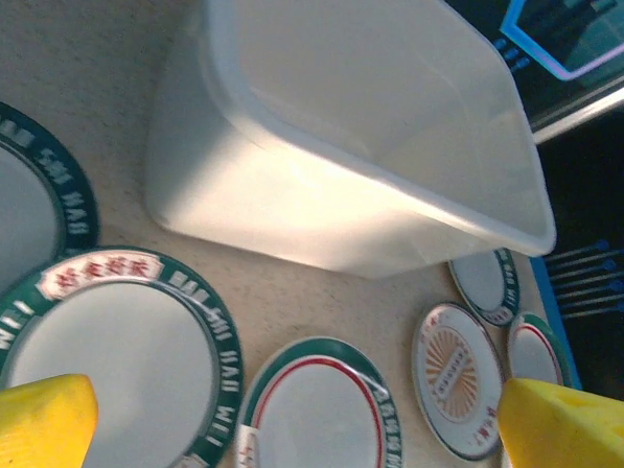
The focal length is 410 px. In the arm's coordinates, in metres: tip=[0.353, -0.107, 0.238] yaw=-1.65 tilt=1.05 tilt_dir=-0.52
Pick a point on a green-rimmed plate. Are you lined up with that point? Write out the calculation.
Green-rimmed plate: pixel (101, 382)
Spot straight below the gripper: (85, 419)
Offset right in the image ≈ 0.005 m
Offset up in the image ≈ 0.022 m
Image right, in the arm's axes = (cos(yaw), sin(yaw)) = (cos(-1.65), sin(-1.65)) = (-0.079, -0.997)
Image up, in the arm's axes = (-sin(yaw), cos(yaw)) = (0.997, -0.079)
Move = offset right × image right + offset up × image up = 0.005 × (-0.079, -0.997) + 0.022 × (0.997, -0.079) = (0.022, -0.007) m
New position = tip + move = (0.353, -0.107) + (0.022, -0.007) = (0.375, -0.114) m
Distance to move = √(0.022² + (-0.007)²) = 0.023 m
Lined up (within 0.02 m)? 0.023 ≥ 0.02, so no
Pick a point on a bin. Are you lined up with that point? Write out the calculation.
Bin: pixel (352, 136)
Spot straight below the gripper: (85, 419)
Offset right in the image ≈ 0.233 m
Offset up in the image ≈ 0.328 m
Image right, in the arm's axes = (cos(yaw), sin(yaw)) = (cos(-1.65), sin(-1.65)) = (-0.079, -0.997)
Image up, in the arm's axes = (-sin(yaw), cos(yaw)) = (0.997, -0.079)
Move = offset right × image right + offset up × image up = 0.233 × (-0.079, -0.997) + 0.328 × (0.997, -0.079) = (0.309, -0.258) m
New position = tip + move = (0.353, -0.107) + (0.309, -0.258) = (0.662, -0.365) m
Distance to move = √(0.309² + (-0.258)²) = 0.403 m
Lined up (within 0.02 m)? 0.403 ≥ 0.02, so no
